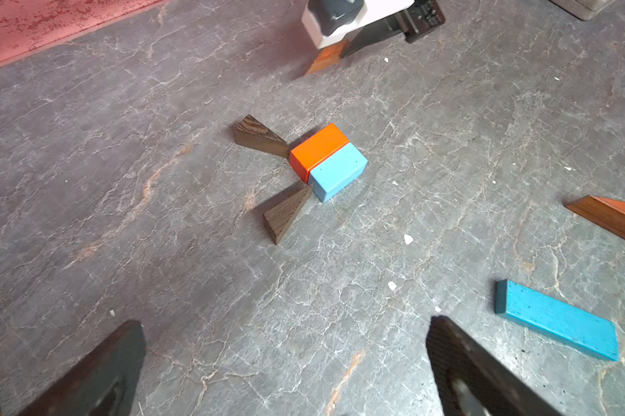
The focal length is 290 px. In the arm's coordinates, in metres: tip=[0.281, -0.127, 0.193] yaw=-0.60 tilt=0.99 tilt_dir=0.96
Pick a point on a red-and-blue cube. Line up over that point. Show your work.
Red-and-blue cube: pixel (326, 160)
Where the gripper would land: (285, 340)
Gap right in the picture: about 0.044 m
Gap up in the picture: about 0.154 m
Picture right, in the arm's axes = (cos(yaw), sin(yaw)) = (cos(-0.60), sin(-0.60)) = (0.825, -0.565)
Picture up, in the arm's axes = (-sin(yaw), cos(yaw)) = (0.565, 0.825)
Move = gap right * picture right + gap up * picture up = 0.044 * (0.825, -0.565) + 0.154 * (0.565, 0.825) = (0.123, 0.102) m
Goal = tip + move = (0.281, -0.127) + (0.123, 0.102) = (0.404, -0.025) m
Length of the move = sqrt(0.123^2 + 0.102^2) = 0.160 m
Lined up already (within 0.02 m)? 0.160 >= 0.02, so no
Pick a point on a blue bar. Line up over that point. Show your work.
Blue bar: pixel (555, 319)
Where the gripper would land: (285, 340)
Gap right in the picture: about 0.237 m
Gap up in the picture: about 0.012 m
Picture right, in the arm's axes = (cos(yaw), sin(yaw)) = (cos(-0.60), sin(-0.60)) = (0.825, -0.565)
Picture up, in the arm's axes = (-sin(yaw), cos(yaw)) = (0.565, 0.825)
Move = gap right * picture right + gap up * picture up = 0.237 * (0.825, -0.565) + 0.012 * (0.565, 0.825) = (0.202, -0.124) m
Goal = tip + move = (0.281, -0.127) + (0.202, -0.124) = (0.483, -0.251) m
Length of the move = sqrt(0.202^2 + (-0.124)^2) = 0.237 m
Lined up already (within 0.02 m)? 0.237 >= 0.02, so no
